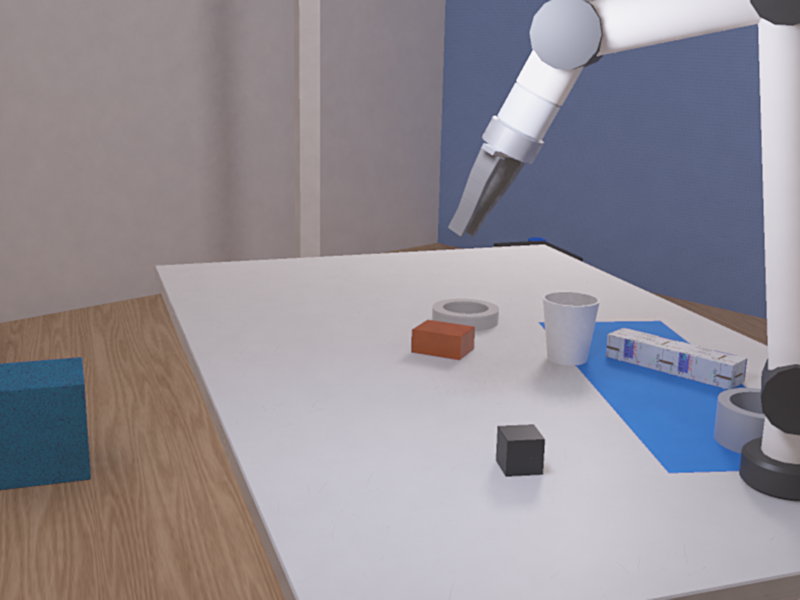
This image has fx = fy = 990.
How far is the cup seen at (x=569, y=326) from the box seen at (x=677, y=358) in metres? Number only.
0.16
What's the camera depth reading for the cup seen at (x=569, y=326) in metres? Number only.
1.41
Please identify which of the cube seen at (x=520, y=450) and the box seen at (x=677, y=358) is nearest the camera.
cube
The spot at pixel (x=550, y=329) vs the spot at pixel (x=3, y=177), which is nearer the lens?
spot at pixel (x=550, y=329)
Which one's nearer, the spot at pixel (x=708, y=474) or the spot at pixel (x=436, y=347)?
spot at pixel (x=708, y=474)
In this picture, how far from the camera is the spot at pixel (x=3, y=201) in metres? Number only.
4.05
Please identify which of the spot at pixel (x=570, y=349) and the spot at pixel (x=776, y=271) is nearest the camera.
spot at pixel (x=776, y=271)
